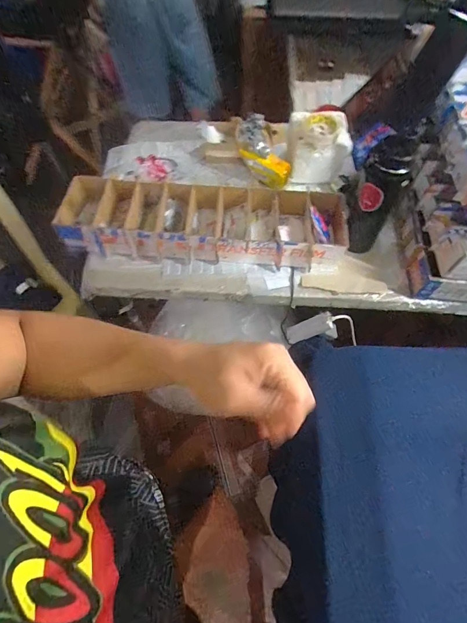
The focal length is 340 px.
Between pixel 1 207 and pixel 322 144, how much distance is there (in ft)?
3.048

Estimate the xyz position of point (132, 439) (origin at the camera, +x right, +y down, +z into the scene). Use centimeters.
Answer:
(-38.7, 48.7, 132.0)

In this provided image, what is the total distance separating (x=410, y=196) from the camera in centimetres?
76.6

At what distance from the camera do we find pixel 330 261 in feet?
2.439

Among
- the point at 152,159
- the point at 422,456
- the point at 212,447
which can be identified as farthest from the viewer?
the point at 212,447

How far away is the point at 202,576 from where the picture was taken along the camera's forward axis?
1129mm

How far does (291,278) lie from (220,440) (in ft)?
2.618

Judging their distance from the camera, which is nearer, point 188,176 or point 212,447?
point 188,176

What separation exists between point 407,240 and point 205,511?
108.6 centimetres

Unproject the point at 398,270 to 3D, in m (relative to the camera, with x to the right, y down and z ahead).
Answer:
(0.380, -0.096, 0.772)

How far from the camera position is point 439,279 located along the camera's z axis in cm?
65.4

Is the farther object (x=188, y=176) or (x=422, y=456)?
(x=188, y=176)

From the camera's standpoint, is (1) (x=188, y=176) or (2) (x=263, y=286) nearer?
(2) (x=263, y=286)

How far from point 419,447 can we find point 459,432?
0.061 meters

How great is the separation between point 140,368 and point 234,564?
3.677 feet

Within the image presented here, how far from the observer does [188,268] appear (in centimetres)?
76.4

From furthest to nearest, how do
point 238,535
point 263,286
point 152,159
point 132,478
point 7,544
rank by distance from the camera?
point 238,535 > point 152,159 > point 263,286 > point 132,478 > point 7,544

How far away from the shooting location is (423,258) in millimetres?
694

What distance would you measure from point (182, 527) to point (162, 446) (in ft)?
0.906

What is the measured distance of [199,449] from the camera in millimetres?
1288

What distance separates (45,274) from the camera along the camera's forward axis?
1147 mm

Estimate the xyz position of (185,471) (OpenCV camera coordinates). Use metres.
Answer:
(-0.174, 0.585, 1.262)

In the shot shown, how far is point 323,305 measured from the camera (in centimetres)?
75.5
